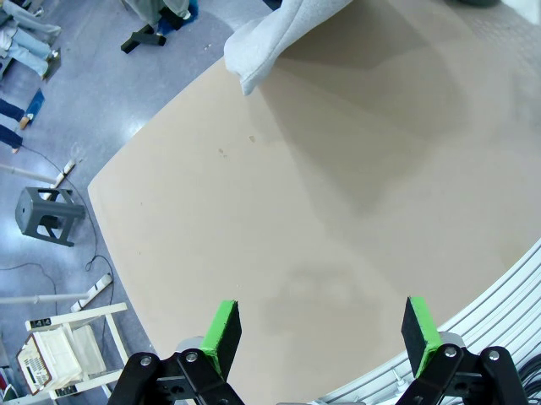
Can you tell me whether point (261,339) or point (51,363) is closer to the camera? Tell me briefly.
Closer: point (261,339)
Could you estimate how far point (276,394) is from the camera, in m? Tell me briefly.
The camera is 0.423 m from point (276,394).
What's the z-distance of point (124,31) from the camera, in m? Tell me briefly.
I'd say 1.943 m.
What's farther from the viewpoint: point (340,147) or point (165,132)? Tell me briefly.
Point (165,132), I'd say.
